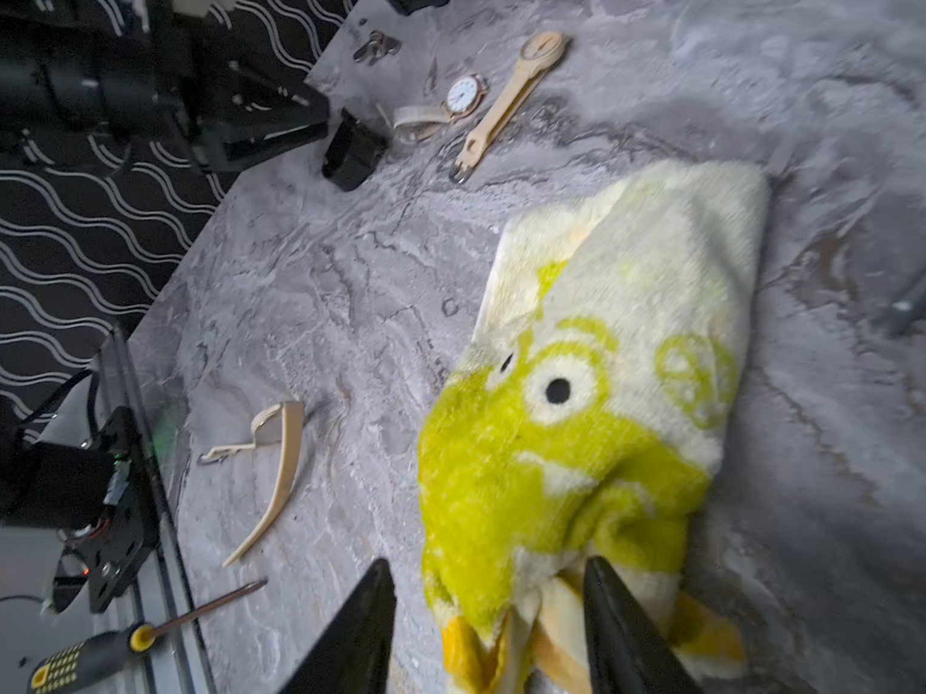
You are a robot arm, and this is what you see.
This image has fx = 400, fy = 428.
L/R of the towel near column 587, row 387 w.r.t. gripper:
right
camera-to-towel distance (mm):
135
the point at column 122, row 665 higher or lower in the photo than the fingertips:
lower
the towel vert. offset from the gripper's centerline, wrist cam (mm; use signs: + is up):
18
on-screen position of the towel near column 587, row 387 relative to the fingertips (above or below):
above
